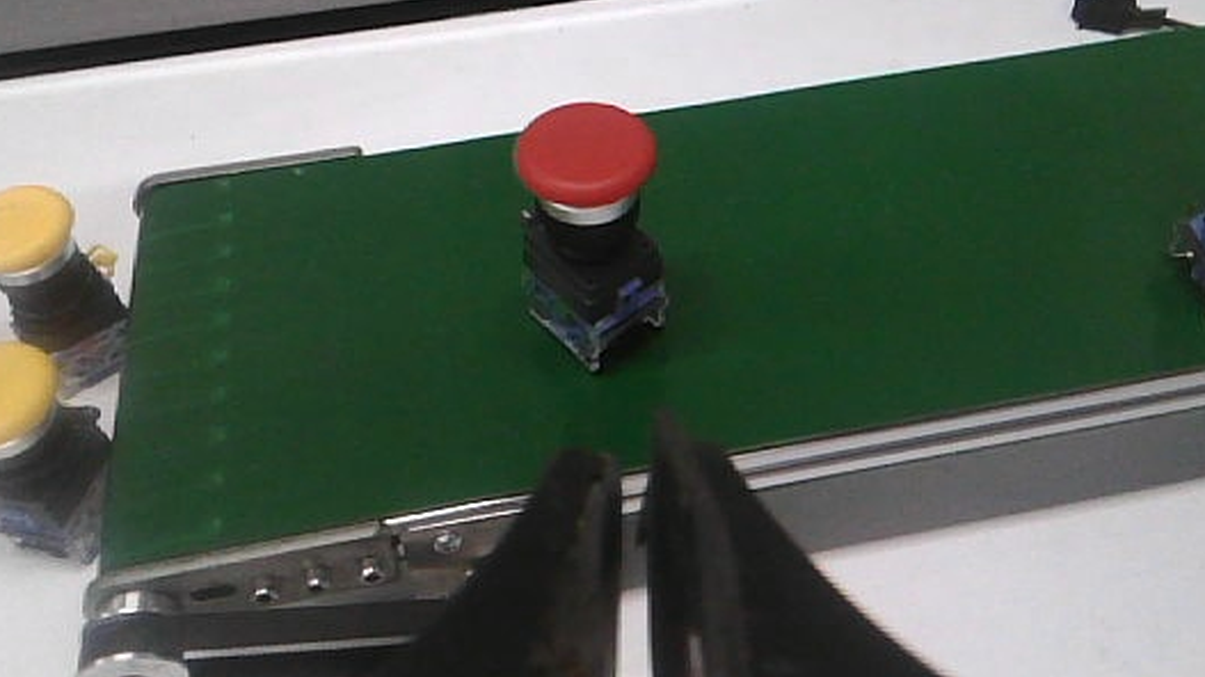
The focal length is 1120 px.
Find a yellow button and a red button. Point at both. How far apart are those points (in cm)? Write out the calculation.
Yellow button: at (17, 232), depth ≈ 37.9 cm
Red button: at (586, 154), depth ≈ 29.3 cm
Gap across the image ≈ 19.5 cm
Depth gap = 37.9 - 29.3 = 8.6 cm
Distance = √(gap across the image² + depth gap²) = √(19.5² + 8.6²) = 21.3 cm
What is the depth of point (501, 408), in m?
0.33
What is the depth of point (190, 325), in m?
0.35
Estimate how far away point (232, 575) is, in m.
0.30
